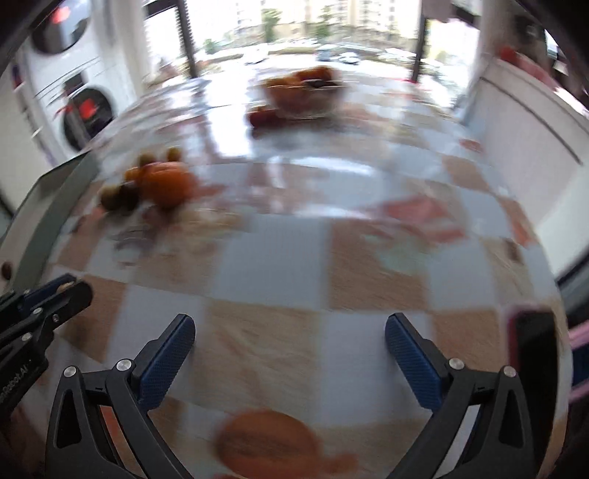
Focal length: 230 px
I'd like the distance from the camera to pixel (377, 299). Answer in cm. I'd say 12.0cm.
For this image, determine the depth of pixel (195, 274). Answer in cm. About 13.3cm from the camera.
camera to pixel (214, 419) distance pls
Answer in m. It's roughly 0.086m from the lens.
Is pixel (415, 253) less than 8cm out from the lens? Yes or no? No
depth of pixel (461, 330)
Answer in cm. Approximately 10.4cm.
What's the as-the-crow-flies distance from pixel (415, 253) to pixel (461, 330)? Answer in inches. Looks like 2.4in.
